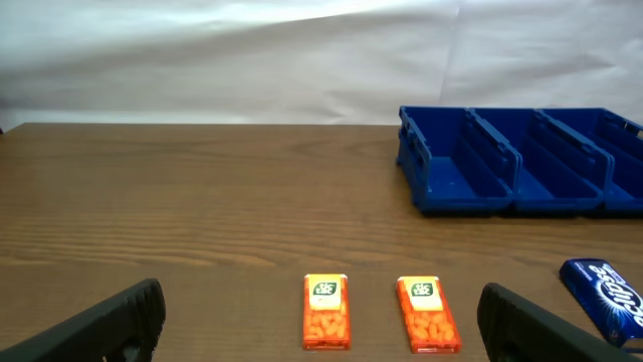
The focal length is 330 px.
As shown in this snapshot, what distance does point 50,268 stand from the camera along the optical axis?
1.062ft

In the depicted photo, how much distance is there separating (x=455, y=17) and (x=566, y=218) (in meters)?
0.34

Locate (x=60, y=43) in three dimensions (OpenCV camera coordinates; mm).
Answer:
(-437, -238, 556)

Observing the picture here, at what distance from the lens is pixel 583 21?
0.51m

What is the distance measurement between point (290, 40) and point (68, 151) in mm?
413

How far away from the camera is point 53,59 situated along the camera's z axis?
57.0 cm

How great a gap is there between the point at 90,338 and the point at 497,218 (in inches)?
16.17

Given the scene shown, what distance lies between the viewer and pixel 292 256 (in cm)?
33.6

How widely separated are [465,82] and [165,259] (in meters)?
0.54

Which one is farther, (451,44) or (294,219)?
(451,44)

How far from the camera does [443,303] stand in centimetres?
27.3

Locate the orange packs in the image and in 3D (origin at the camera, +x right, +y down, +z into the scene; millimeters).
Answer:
[327, 312], at (10, 107, 268)

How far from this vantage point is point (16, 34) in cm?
55.3

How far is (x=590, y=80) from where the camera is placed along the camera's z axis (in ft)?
1.84

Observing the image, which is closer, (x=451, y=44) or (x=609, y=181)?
(x=609, y=181)

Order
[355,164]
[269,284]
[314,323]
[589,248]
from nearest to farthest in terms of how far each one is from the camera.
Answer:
[314,323]
[269,284]
[589,248]
[355,164]

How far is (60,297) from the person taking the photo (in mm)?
295

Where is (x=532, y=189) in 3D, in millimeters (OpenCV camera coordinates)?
(289, 10, 428)
